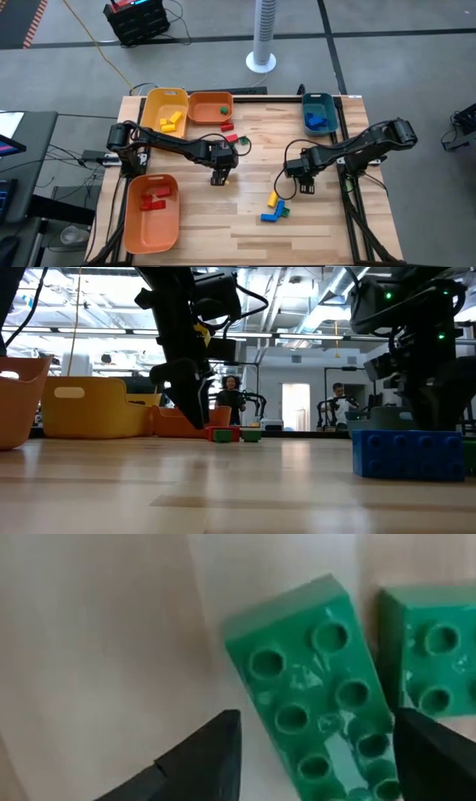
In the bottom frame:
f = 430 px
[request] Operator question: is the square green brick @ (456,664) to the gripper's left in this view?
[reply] no
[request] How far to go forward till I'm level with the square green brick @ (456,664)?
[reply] ~0.2 inches
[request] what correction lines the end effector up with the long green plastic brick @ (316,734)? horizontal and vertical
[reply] left by 0.0 inches, down by 0.1 inches
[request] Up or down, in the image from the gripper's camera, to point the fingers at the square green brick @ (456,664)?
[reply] up
